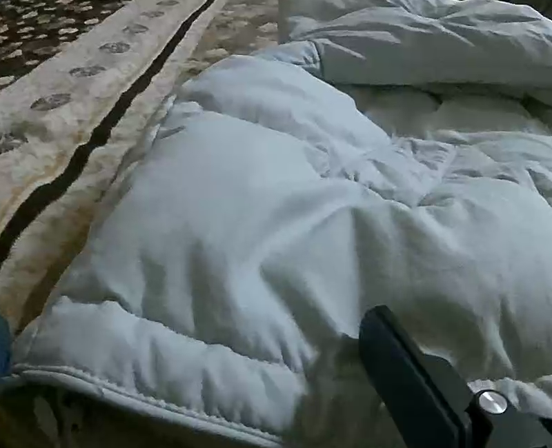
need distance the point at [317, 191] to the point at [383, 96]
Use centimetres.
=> 19.4 centimetres.
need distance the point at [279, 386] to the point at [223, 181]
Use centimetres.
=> 7.3 centimetres.
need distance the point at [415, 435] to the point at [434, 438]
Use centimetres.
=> 0.7 centimetres.
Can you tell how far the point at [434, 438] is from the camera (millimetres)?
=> 77 millimetres.
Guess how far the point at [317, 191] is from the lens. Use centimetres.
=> 15.7 centimetres.
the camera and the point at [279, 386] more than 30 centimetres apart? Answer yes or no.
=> No.
